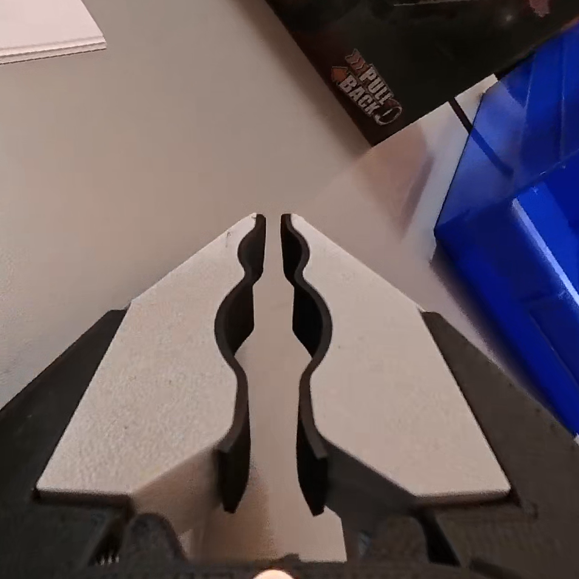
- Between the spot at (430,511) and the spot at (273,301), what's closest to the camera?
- Pretty sure it's the spot at (430,511).
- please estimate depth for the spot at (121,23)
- Roughly 16.9 centimetres.
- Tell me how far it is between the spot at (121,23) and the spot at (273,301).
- About 11.5 centimetres apart.
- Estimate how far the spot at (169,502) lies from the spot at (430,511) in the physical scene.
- It comes to 3.4 centimetres.
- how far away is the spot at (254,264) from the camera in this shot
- Somewhere near 12.7 centimetres.
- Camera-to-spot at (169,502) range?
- Maybe 6.8 centimetres.
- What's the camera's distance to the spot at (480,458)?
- Around 7.0 centimetres.
